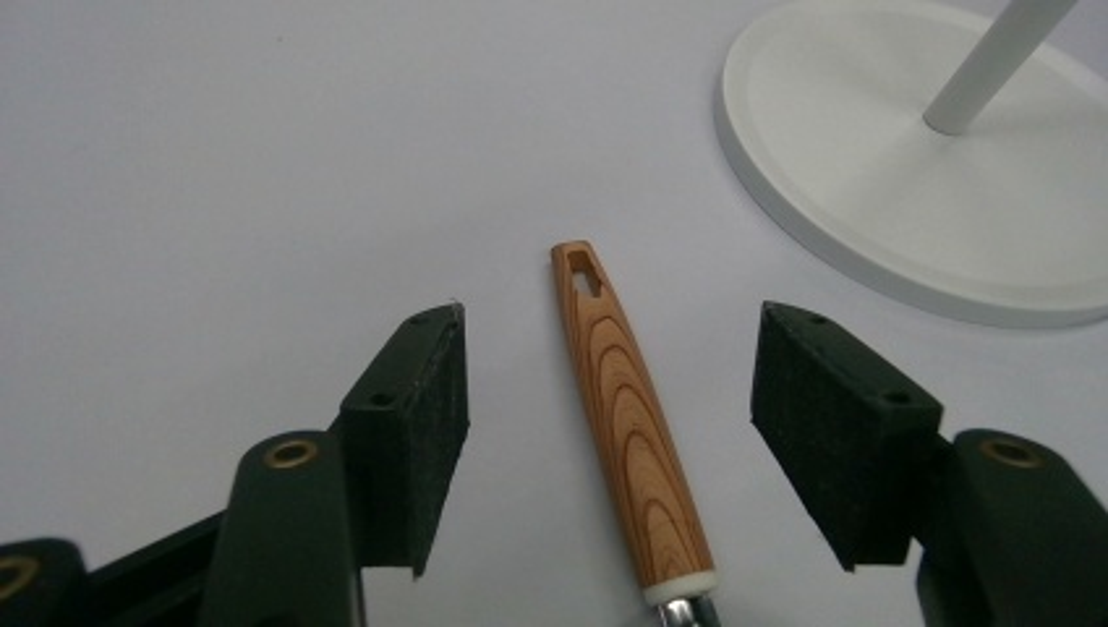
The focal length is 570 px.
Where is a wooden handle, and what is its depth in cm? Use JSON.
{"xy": [662, 534], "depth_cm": 14.8}
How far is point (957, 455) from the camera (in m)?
0.067
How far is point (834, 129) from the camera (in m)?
0.256
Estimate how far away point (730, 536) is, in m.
0.167
